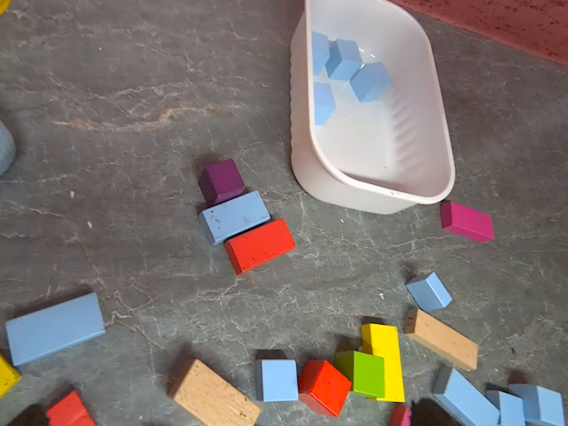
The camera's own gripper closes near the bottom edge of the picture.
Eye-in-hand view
- hand lateral shift for the blue block at column 52, row 329: 12.4 cm to the left
- the white tub at column 373, row 162 horizontal offset from tool tip: 16.7 cm to the right
- TCP approach distance the blue-grey block at column 457, row 395: 16.9 cm
